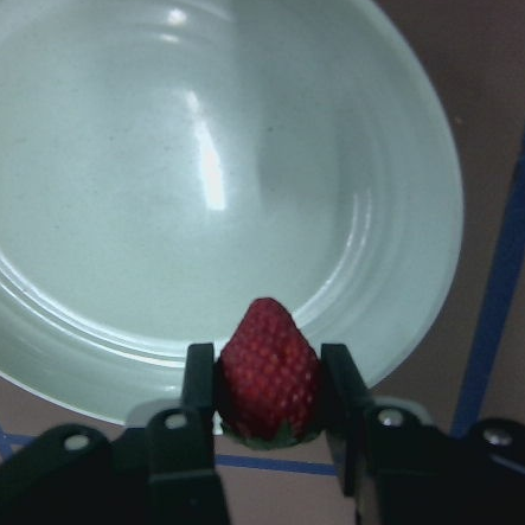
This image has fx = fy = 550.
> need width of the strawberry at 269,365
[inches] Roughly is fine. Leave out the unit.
1
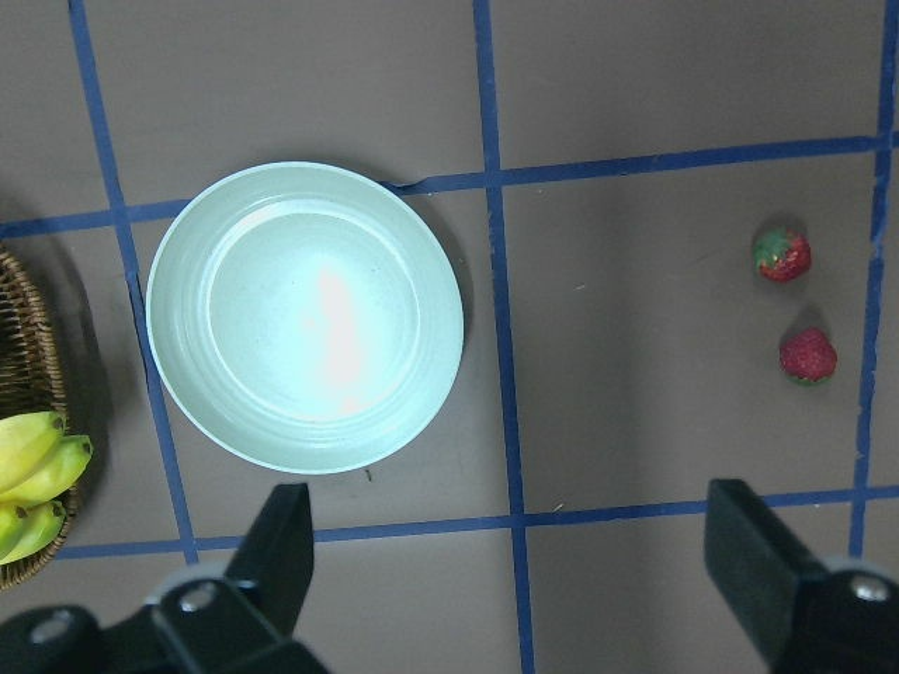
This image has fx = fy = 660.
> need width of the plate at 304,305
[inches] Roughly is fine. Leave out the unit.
8
